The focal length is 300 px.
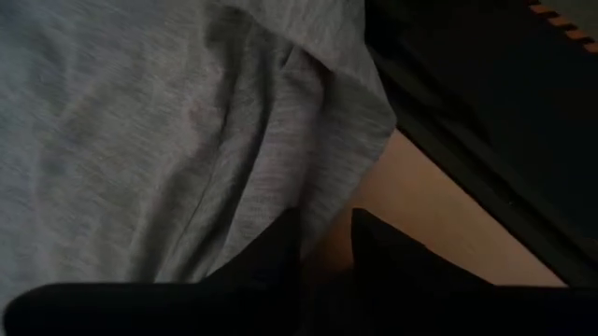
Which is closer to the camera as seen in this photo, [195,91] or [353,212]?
[353,212]

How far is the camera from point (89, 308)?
3.5cm

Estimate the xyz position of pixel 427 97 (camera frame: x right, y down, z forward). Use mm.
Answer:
(52, -30, 124)

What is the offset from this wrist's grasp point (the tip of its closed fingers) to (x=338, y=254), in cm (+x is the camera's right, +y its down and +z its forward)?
(0.5, 1.6, 1.6)

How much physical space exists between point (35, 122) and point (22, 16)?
0.052 m

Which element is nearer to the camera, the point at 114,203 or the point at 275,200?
the point at 275,200

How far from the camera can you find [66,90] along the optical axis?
0.144m

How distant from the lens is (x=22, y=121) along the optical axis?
0.145 meters

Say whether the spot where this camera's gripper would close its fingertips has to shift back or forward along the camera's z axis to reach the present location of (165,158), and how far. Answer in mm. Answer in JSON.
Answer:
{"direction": "forward", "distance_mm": 28}

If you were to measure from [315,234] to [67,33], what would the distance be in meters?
0.152

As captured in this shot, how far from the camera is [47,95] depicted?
5.69 inches

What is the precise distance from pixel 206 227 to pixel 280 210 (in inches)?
1.54

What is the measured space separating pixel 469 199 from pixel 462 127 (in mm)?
30

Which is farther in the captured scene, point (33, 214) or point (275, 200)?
point (33, 214)

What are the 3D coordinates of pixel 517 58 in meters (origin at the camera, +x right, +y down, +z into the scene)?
(0.088, -0.046, 0.122)

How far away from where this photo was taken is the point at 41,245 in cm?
14.3

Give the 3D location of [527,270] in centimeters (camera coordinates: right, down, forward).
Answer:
(9.1, 4.0, 12.0)

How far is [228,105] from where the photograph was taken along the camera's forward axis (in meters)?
0.130

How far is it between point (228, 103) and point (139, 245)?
7.5cm

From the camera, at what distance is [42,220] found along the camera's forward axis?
0.469 ft

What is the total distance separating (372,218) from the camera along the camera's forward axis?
0.311 feet

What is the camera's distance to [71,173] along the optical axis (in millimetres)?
142

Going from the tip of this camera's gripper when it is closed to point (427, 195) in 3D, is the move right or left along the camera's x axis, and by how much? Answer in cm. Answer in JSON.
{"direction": "right", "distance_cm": 4.2}

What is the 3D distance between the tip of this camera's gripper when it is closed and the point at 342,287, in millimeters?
30
